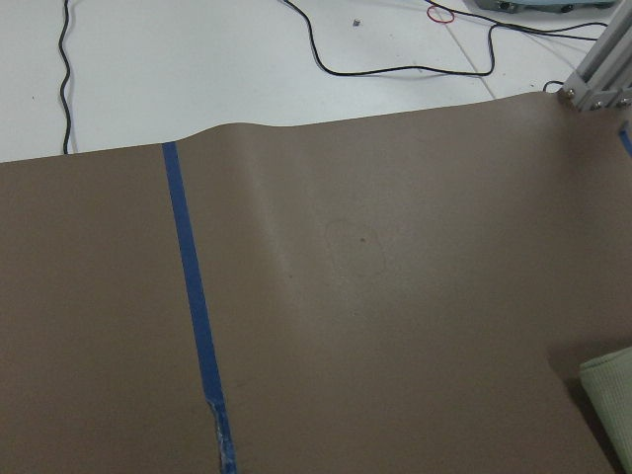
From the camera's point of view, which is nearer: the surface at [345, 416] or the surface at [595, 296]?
the surface at [345, 416]
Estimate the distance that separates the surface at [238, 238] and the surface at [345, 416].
5.3 inches
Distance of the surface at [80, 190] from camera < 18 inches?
yes
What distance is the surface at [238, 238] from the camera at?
12.5 inches
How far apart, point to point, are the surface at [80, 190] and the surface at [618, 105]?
18.9 inches
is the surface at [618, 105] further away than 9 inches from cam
yes
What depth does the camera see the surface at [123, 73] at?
20.9 inches
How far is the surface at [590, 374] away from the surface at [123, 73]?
21.3 inches
